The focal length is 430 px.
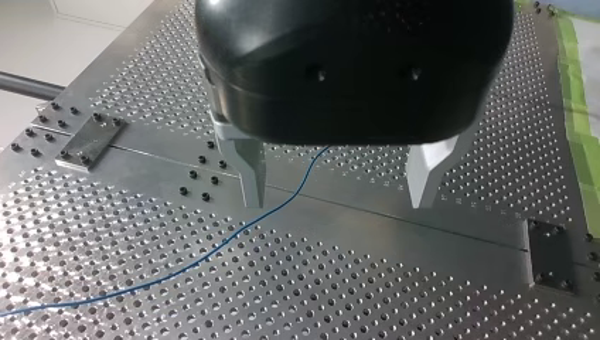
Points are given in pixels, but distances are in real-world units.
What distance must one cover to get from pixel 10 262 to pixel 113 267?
11.2cm

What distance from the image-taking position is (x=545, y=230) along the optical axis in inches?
22.29

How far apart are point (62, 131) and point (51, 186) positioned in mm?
101

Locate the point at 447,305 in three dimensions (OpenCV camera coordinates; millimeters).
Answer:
(162, 138, 490)

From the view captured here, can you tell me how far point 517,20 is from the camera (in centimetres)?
93.4

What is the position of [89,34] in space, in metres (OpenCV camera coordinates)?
(-0.967, -0.669, 1.942)

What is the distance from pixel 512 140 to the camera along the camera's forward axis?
0.681 m

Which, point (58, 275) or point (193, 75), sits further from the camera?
point (193, 75)

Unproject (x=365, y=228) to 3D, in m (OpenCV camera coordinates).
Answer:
(0.078, 0.058, 0.549)

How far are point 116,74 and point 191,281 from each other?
0.400 metres

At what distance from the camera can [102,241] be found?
0.504m

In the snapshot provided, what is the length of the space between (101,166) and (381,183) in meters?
0.380

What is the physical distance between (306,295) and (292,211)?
11.6 centimetres

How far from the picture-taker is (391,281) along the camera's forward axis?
0.503 meters

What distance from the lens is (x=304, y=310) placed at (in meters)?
0.470

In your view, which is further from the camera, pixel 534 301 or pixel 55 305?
pixel 534 301

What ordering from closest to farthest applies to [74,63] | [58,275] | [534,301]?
1. [58,275]
2. [534,301]
3. [74,63]

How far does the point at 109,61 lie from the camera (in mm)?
719

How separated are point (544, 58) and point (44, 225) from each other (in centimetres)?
89.4

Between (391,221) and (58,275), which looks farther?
(391,221)

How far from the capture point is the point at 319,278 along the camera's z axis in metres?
0.497

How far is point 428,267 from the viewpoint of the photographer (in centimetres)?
52.0

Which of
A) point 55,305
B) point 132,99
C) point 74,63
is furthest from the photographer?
point 74,63
